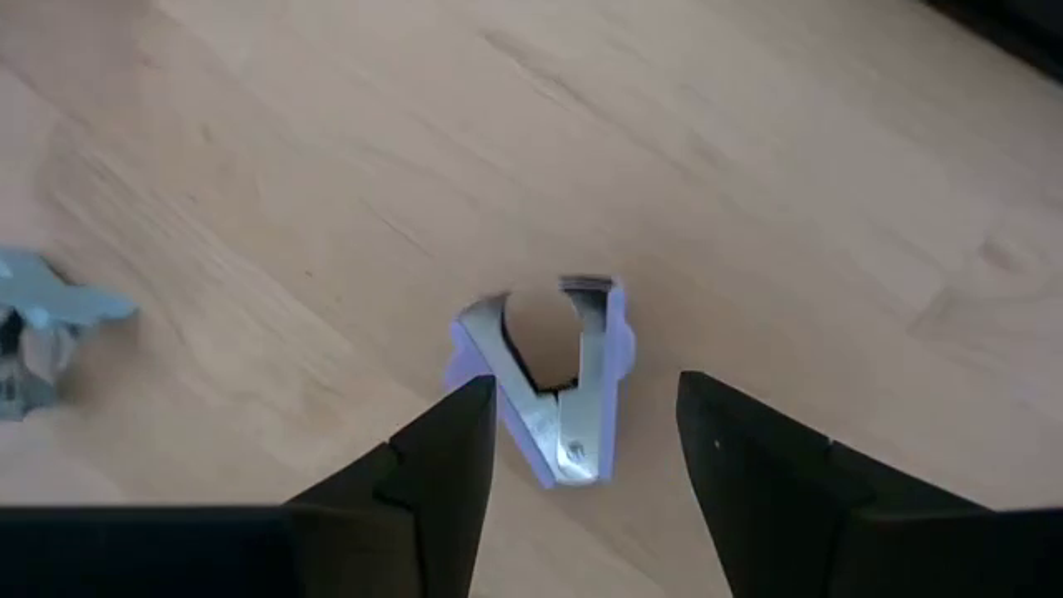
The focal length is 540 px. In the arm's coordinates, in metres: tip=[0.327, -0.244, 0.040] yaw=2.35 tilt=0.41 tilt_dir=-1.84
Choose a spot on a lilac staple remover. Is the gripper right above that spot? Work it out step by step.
Lilac staple remover: pixel (558, 421)
Where the gripper would land: (594, 381)
Offset right in the image ≈ -0.010 m
Offset up in the image ≈ -0.011 m
Image right, in the arm's axes = (cos(yaw), sin(yaw)) = (cos(2.35), sin(2.35)) = (-0.703, 0.711)
Image up, in the arm's axes = (-sin(yaw), cos(yaw)) = (-0.711, -0.703)
Move = offset right × image right + offset up × image up = -0.010 × (-0.703, 0.711) + (-0.011) × (-0.711, -0.703) = (0.015, 0.001) m
Target = tip + move = (0.327, -0.244) + (0.015, 0.001) = (0.342, -0.243) m
Distance to move = √(0.015² + 0.001²) = 0.015 m
Lined up (within 0.02 m)? 0.015 < 0.02, so yes
